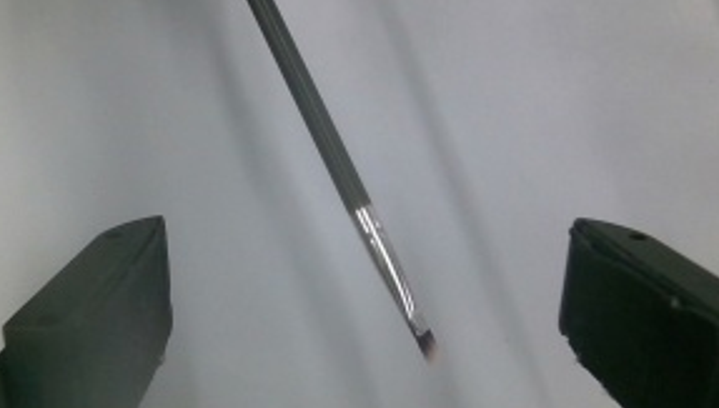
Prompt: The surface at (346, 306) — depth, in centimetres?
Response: 17.7 cm.

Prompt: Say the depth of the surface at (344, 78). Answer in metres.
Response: 0.200 m.

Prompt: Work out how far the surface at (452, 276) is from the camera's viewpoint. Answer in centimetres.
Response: 17.9 cm.

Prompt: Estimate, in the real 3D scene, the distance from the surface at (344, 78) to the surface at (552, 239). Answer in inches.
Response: 3.6 in.

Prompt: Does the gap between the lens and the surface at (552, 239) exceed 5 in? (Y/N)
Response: Y.

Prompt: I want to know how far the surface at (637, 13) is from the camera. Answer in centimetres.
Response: 20.6 cm.

